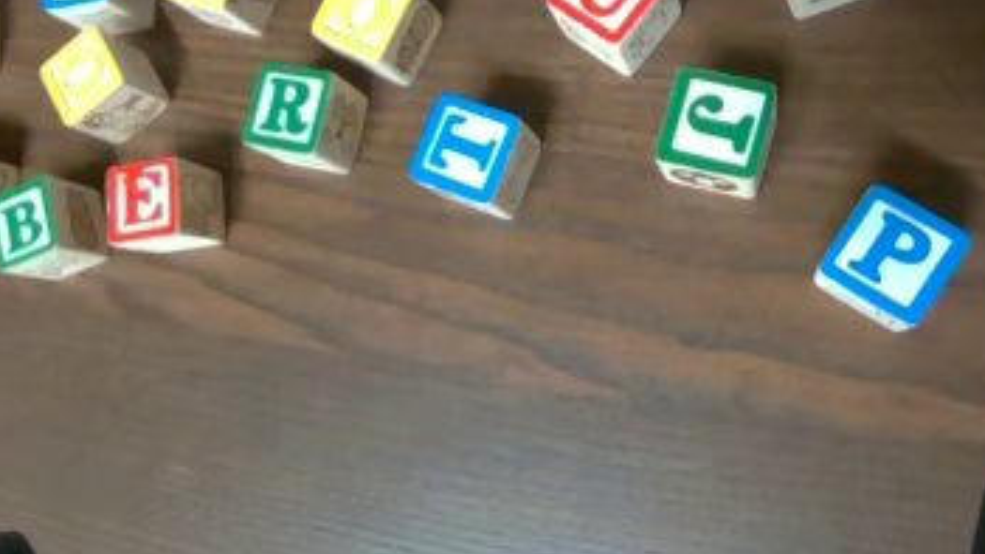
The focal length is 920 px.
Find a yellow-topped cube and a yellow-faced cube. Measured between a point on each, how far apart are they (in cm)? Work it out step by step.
Yellow-topped cube: at (102, 82), depth ≈ 34.1 cm
Yellow-faced cube: at (378, 23), depth ≈ 30.9 cm
Offset in the image plane ≈ 10.8 cm
Depth offset = 34.1 − 30.9 = 3.2 cm
Distance = √(offset in the image plane² + depth offset²) = √(10.8² + 3.2²) = 11.3 cm
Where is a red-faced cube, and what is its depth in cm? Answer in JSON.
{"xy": [614, 1], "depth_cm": 28.5}
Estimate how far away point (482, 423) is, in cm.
31.0
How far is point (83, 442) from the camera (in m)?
0.36
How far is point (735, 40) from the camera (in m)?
0.30
